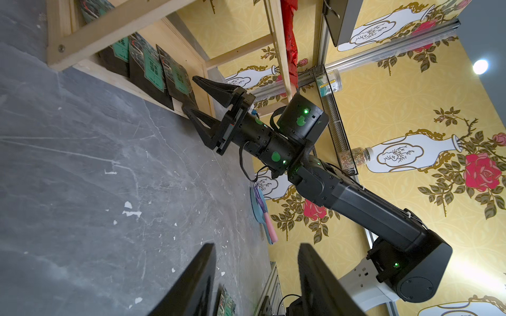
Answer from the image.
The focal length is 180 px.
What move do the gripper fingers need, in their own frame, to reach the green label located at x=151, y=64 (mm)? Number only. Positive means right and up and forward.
-149, +81, +222

